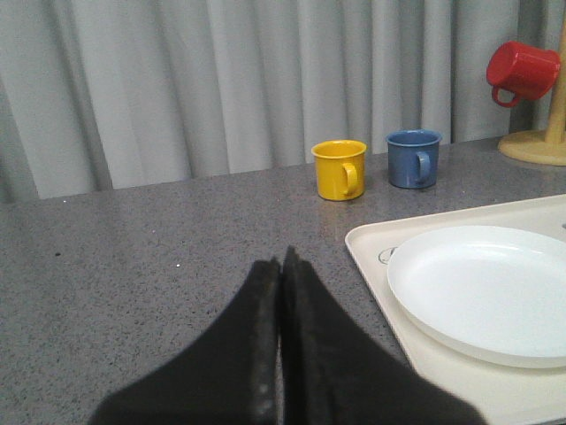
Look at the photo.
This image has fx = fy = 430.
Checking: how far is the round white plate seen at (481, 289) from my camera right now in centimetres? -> 39.5 centimetres
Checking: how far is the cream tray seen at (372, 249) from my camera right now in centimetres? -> 48.0 centimetres
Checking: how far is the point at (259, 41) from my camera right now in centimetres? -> 71.2 centimetres
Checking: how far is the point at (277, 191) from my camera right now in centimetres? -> 67.1 centimetres
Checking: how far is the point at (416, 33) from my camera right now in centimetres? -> 75.4 centimetres
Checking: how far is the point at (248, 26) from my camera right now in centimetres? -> 69.3 centimetres
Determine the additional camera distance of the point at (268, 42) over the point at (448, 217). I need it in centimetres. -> 20.3 centimetres
